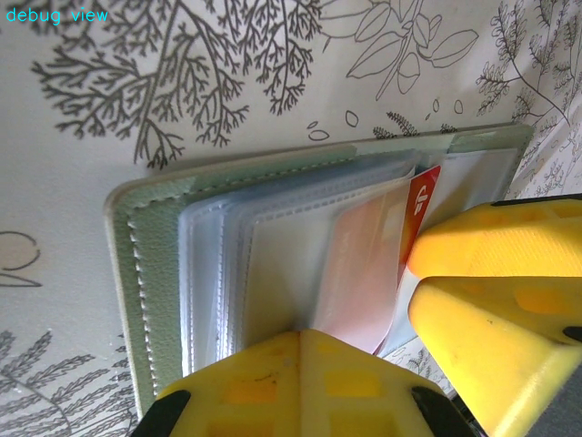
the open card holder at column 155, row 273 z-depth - 2.5 in.
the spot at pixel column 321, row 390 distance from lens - 2.5 in.
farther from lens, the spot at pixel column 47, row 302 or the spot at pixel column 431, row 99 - The spot at pixel column 431, row 99.
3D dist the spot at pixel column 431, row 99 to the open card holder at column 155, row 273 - 3.4 in.
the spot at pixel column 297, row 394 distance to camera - 2.4 in.
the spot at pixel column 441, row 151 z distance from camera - 4.3 in.
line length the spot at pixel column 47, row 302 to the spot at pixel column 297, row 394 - 1.9 in.
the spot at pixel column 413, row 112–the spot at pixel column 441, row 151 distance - 0.7 in.
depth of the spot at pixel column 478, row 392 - 3.4 in.
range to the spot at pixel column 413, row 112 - 3.9 in.
